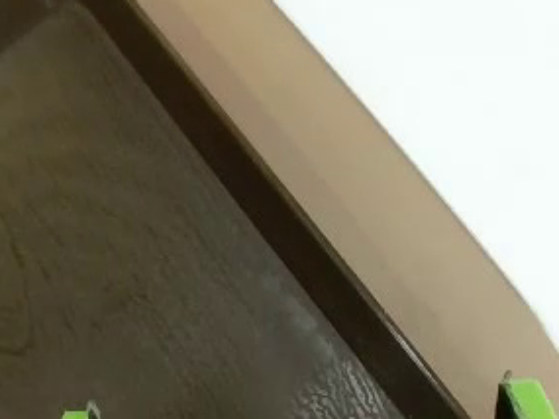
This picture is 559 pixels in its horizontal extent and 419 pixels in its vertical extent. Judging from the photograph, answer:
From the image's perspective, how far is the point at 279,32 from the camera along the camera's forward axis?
32.0cm

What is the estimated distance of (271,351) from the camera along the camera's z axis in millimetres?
289

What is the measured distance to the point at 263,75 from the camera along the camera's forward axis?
0.32m

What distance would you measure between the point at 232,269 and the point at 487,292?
0.11 meters

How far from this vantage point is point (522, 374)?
27.9 cm

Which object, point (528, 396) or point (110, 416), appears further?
point (110, 416)

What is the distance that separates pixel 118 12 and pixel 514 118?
18.9cm

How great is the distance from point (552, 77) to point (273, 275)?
0.15 meters

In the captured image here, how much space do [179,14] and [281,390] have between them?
0.18 metres

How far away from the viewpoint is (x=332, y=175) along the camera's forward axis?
304 millimetres

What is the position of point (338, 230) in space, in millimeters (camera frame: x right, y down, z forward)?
(25, 9, 299)

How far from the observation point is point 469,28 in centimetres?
31.1

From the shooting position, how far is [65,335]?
300 millimetres

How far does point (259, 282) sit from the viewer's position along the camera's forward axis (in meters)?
0.29

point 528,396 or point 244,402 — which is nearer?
point 528,396

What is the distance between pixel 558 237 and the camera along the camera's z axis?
28.9 centimetres

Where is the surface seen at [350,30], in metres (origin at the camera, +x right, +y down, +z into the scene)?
(0.032, -0.082, 0.316)

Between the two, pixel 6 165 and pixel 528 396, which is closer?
pixel 528 396

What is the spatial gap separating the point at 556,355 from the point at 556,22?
15.3 centimetres

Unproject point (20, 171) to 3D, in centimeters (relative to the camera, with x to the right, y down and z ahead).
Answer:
(-12.2, -1.8, 31.8)

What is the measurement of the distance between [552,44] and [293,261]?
0.16 m
